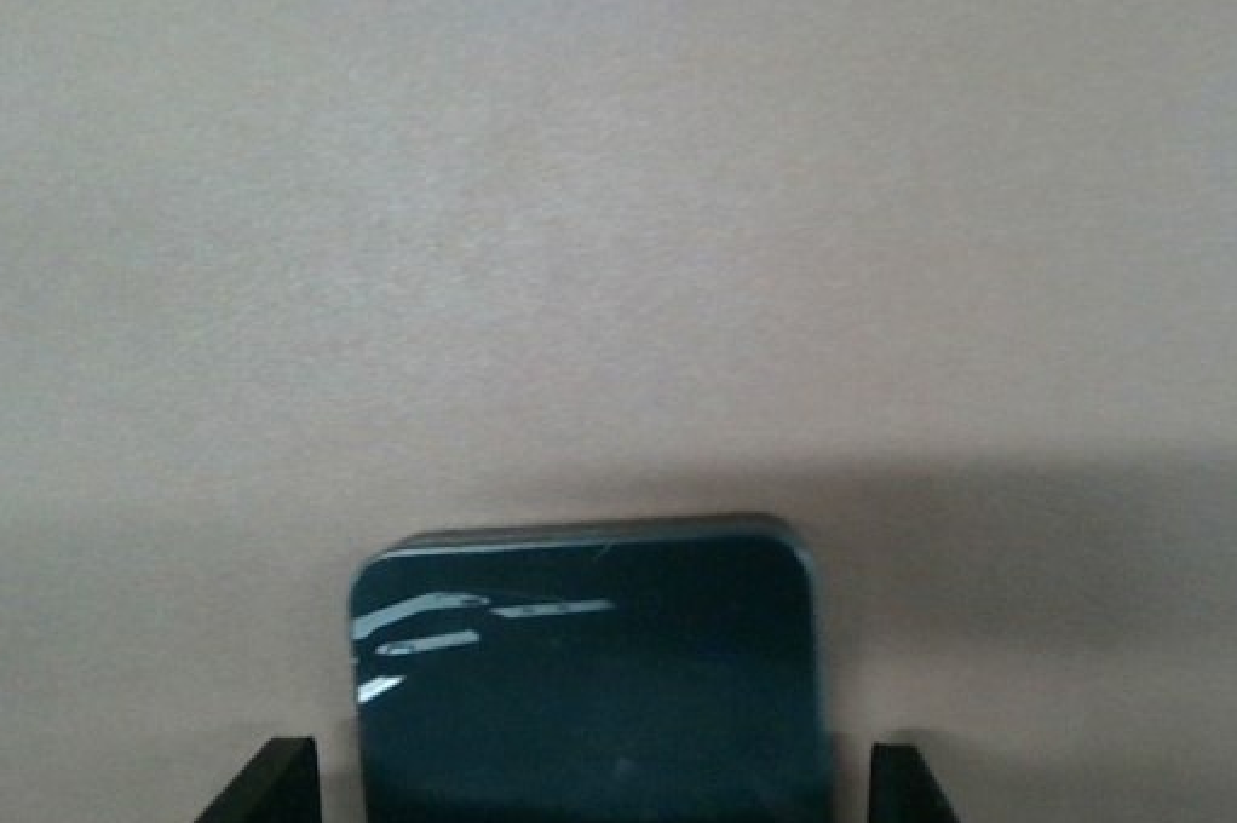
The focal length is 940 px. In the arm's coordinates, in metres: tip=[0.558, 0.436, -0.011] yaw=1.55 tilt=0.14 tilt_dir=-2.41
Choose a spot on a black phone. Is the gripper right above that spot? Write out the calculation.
Black phone: at (589, 734)
Spot straight below the gripper: (602, 765)
Gap right in the picture ~ 0.002 m
Gap up in the picture ~ 0.014 m
Picture right, in the arm's axes = (cos(yaw), sin(yaw)) = (cos(1.55), sin(1.55)) = (0.021, 1.000)
Picture up, in the arm's axes = (-sin(yaw), cos(yaw)) = (-1.000, 0.021)
Move = gap right * picture right + gap up * picture up = 0.002 * (0.021, 1.000) + 0.014 * (-1.000, 0.021) = (-0.014, 0.002) m
Target = tip + move = (0.558, 0.436) + (-0.014, 0.002) = (0.544, 0.438) m
Length of the move = sqrt((-0.014)**2 + 0.002**2) = 0.014 m
Lined up (within 0.02 m)? 0.014 < 0.02, so yes
